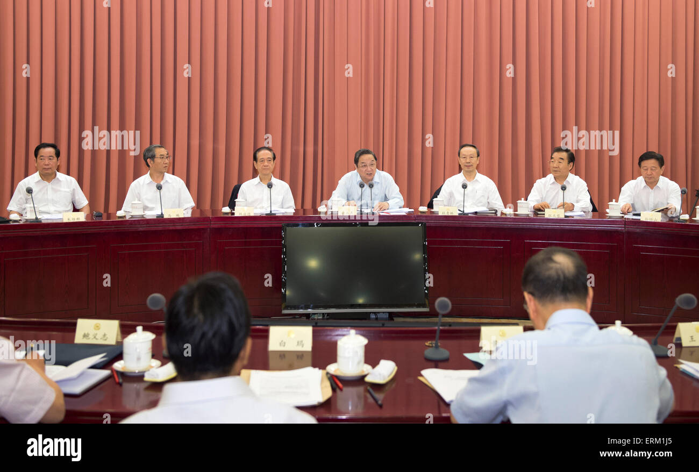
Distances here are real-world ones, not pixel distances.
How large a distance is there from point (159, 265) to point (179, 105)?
256 centimetres

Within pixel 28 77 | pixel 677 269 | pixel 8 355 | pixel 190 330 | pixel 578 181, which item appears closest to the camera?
pixel 190 330

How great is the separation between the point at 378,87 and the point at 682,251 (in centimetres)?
341

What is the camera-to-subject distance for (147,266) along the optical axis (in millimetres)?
3447

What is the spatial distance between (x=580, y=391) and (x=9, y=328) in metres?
1.63

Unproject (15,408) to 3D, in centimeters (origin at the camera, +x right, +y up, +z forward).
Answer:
(-62, -32, 106)

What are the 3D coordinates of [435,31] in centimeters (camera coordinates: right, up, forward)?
(88, 209, 582)

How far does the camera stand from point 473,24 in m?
5.82

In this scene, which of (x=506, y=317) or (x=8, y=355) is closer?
(x=8, y=355)

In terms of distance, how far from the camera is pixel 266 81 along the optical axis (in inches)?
226

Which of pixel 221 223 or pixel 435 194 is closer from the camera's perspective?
pixel 221 223

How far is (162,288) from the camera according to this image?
348 cm

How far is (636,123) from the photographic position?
5.91 m

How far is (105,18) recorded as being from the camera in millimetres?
5367

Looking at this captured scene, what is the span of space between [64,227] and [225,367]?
268 centimetres

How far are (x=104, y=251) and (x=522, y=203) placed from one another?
8.73 feet

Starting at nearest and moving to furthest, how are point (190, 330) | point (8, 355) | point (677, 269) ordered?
point (190, 330), point (8, 355), point (677, 269)

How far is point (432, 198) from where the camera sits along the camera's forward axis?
14.9 feet

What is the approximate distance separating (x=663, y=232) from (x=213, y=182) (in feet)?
13.4

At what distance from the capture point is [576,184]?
4.45m

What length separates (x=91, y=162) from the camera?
555 centimetres

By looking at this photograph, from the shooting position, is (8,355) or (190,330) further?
(8,355)

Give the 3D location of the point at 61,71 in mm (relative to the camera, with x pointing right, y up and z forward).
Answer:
(-2683, 1535, 5324)
